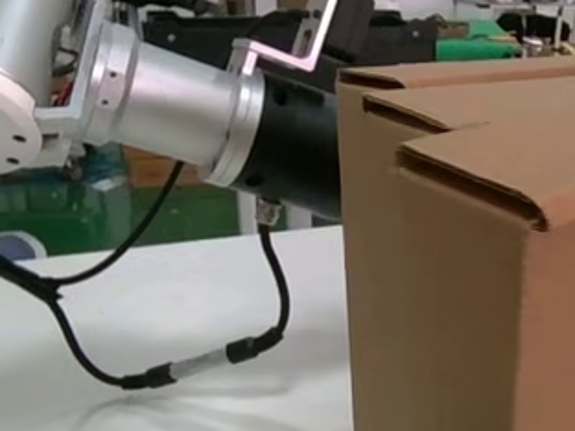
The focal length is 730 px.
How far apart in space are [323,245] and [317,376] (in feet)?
0.83

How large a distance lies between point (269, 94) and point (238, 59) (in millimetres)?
30

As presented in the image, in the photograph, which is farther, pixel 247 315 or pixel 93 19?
pixel 247 315

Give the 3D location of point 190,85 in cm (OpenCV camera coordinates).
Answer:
(-5.0, -7.0, 40.6)

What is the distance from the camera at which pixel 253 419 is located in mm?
460

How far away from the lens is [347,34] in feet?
1.43

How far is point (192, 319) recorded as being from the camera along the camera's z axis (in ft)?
1.95

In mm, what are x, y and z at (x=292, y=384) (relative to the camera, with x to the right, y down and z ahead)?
(4, 115, 496)

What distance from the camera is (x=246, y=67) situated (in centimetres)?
42.6

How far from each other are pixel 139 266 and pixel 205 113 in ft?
1.06

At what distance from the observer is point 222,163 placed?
424mm

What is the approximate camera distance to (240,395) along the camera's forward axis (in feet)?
1.59

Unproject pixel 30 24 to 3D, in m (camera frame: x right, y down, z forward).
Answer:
(-0.125, -0.094, 0.385)

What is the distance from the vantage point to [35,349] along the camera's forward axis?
0.56 m

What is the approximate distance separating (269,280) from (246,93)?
280mm

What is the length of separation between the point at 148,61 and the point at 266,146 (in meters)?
0.08

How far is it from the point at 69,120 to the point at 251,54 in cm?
10.9

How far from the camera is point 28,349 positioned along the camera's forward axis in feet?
1.86

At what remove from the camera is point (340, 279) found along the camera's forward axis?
26.07 inches
